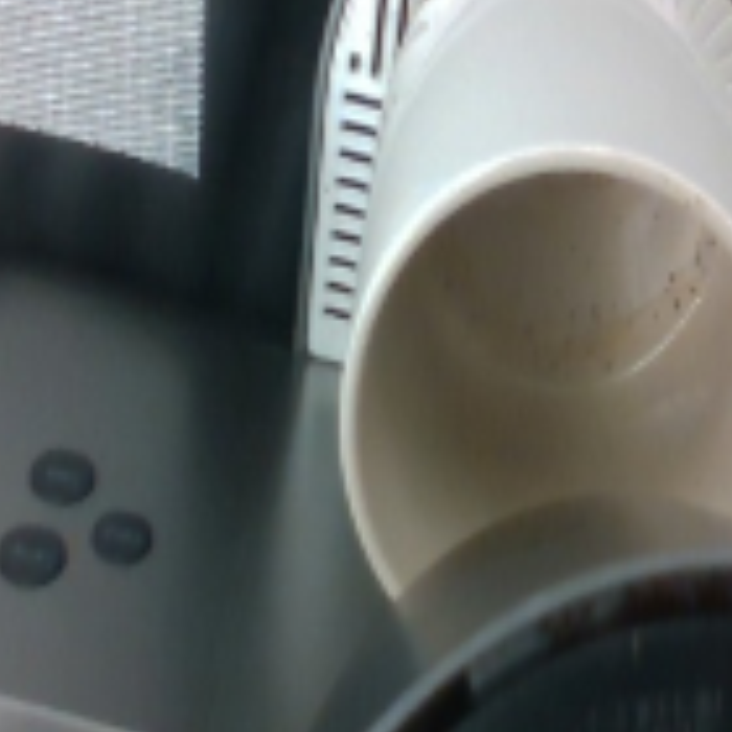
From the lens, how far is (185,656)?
297 millimetres

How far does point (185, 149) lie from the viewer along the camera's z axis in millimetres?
382

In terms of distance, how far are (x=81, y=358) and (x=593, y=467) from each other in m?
0.143

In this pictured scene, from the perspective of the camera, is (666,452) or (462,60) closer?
(462,60)

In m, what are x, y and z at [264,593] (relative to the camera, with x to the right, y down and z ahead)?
(-0.025, 0.037, 0.313)

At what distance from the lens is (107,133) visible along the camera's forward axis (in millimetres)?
385

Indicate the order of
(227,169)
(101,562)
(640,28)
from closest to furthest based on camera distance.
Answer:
(640,28) < (101,562) < (227,169)

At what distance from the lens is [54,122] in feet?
1.270

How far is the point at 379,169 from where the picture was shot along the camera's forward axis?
31.2cm

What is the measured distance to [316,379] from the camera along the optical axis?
37.2cm

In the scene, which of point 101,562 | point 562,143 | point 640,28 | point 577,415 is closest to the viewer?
point 562,143

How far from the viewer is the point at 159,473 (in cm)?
33.6

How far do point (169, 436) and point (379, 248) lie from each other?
10.0cm

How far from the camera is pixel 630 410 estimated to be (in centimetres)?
34.1

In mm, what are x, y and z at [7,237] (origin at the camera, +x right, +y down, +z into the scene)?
(-111, -26, 402)

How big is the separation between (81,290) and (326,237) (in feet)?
0.253

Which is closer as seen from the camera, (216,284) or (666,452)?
(666,452)

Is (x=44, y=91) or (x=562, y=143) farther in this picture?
(x=44, y=91)

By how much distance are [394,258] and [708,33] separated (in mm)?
94

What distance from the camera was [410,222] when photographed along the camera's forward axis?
25.5 centimetres

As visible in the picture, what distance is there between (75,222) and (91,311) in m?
0.028

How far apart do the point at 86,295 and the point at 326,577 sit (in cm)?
10.8

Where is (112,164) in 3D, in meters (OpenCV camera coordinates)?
(-0.076, -0.040, 0.388)
